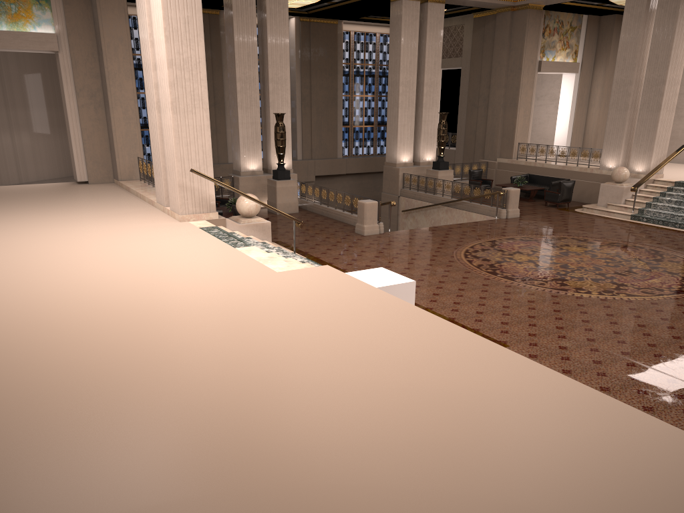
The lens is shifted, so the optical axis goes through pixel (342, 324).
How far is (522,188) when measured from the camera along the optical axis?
1968 centimetres

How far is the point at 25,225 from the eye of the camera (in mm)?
10616

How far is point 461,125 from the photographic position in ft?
80.4

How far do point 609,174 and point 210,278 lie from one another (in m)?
15.8

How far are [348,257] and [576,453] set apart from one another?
9093 mm

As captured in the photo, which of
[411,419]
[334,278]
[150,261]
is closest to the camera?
[411,419]

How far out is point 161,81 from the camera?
10470 mm

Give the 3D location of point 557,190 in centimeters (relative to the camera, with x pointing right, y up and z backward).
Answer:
(696, 433, -1903)

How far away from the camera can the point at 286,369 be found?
496 cm

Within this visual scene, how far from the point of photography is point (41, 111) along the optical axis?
21.1 meters

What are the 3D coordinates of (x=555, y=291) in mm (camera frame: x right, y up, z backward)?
(3748, 571, -10335)

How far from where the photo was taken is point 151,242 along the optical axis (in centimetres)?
941

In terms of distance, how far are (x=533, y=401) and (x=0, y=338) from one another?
4819 millimetres

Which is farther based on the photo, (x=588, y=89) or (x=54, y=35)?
(x=588, y=89)

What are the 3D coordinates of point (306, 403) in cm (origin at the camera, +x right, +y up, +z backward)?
(-27, -60, -439)

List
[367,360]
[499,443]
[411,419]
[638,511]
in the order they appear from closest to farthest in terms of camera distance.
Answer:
[638,511], [499,443], [411,419], [367,360]

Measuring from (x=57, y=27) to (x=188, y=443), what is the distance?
1465 cm

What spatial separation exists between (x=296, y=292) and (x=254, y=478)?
12.0 feet

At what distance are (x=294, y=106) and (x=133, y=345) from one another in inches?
873

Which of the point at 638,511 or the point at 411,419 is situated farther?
the point at 411,419

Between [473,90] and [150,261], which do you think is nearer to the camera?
[150,261]

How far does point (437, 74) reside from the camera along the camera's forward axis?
20.4m

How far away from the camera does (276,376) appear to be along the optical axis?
4.83 metres
